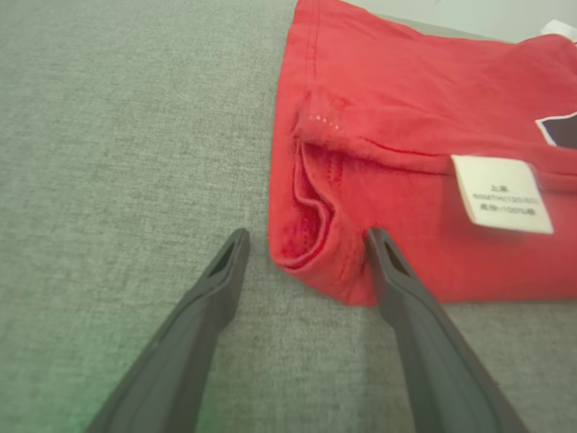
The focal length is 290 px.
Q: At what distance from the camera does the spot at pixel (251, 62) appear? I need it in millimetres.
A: Approx. 165 mm
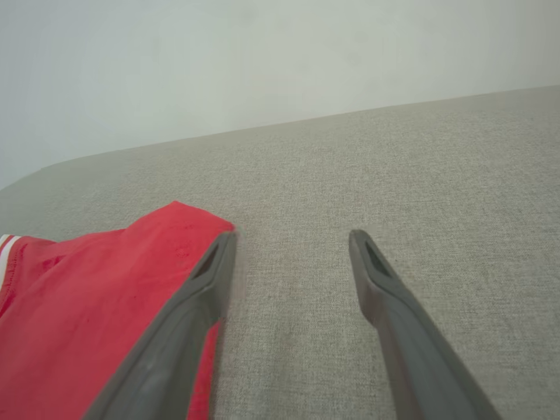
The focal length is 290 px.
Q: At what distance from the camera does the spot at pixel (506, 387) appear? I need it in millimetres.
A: Approx. 107 mm
